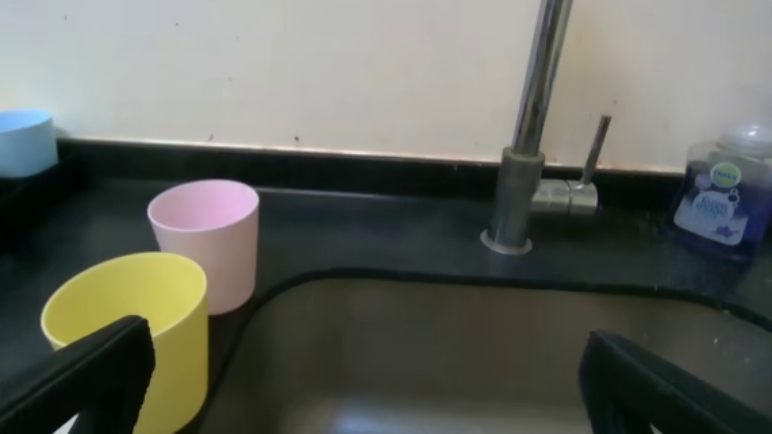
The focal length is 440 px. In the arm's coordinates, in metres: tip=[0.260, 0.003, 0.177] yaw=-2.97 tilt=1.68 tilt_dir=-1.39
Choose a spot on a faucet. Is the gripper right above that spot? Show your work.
Faucet: at (527, 192)
Going straight down, the gripper lands: below the image
Offset right in the image ~ 0.116 m
Offset up in the image ~ 0.271 m
Image right, in the arm's axes = (cos(yaw), sin(yaw)) = (cos(-2.97), sin(-2.97)) = (-0.985, -0.171)
Image up, in the arm's axes = (-sin(yaw), cos(yaw)) = (0.171, -0.985)
Move = offset right * image right + offset up * image up = 0.116 * (-0.985, -0.171) + 0.271 * (0.171, -0.985) = (-0.068, -0.287) m
Goal = tip + move = (0.260, 0.003) + (-0.068, -0.287) = (0.192, -0.284) m
Length of the move = sqrt((-0.068)**2 + (-0.287)**2) = 0.295 m
Lined up (within 0.02 m)? 0.295 >= 0.02, so no
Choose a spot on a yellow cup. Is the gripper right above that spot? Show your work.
Yellow cup: at (149, 285)
Going straight down, the gripper lands: below the image
Offset right in the image ~ -0.136 m
Offset up in the image ~ 0.116 m
Image right, in the arm's axes = (cos(yaw), sin(yaw)) = (cos(-2.97), sin(-2.97)) = (-0.985, -0.171)
Image up, in the arm's axes = (-sin(yaw), cos(yaw)) = (0.171, -0.985)
Move = offset right * image right + offset up * image up = -0.136 * (-0.985, -0.171) + 0.116 * (0.171, -0.985) = (0.154, -0.091) m
Goal = tip + move = (0.260, 0.003) + (0.154, -0.091) = (0.414, -0.088) m
Length of the move = sqrt(0.154**2 + (-0.091)**2) = 0.179 m
Lined up (within 0.02 m)? 0.179 >= 0.02, so no
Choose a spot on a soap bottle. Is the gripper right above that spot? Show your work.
Soap bottle: at (738, 176)
Going straight down, the gripper lands: below the image
Offset right in the image ~ 0.299 m
Offset up in the image ~ 0.291 m
Image right, in the arm's axes = (cos(yaw), sin(yaw)) = (cos(-2.97), sin(-2.97)) = (-0.985, -0.171)
Image up, in the arm's axes = (-sin(yaw), cos(yaw)) = (0.171, -0.985)
Move = offset right * image right + offset up * image up = 0.299 * (-0.985, -0.171) + 0.291 * (0.171, -0.985) = (-0.245, -0.338) m
Goal = tip + move = (0.260, 0.003) + (-0.245, -0.338) = (0.015, -0.335) m
Length of the move = sqrt((-0.245)**2 + (-0.338)**2) = 0.417 m
Lined up (within 0.02 m)? 0.417 >= 0.02, so no
